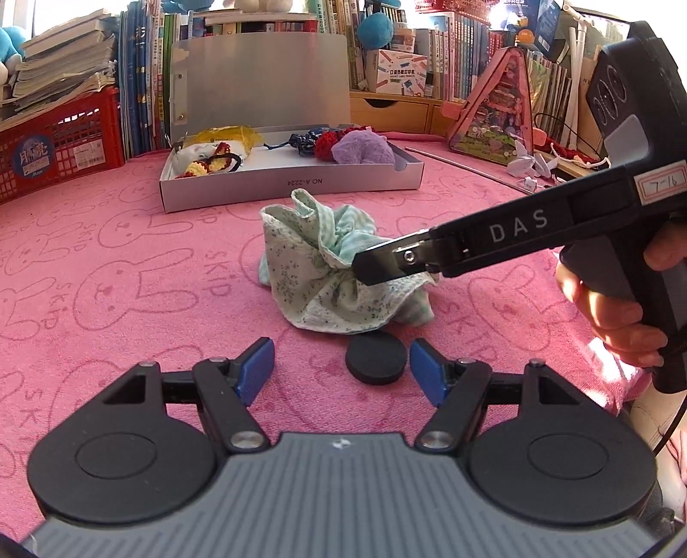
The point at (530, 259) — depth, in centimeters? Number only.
27.5
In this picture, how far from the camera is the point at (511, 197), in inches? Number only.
16.0
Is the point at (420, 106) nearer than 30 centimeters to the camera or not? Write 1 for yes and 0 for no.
0
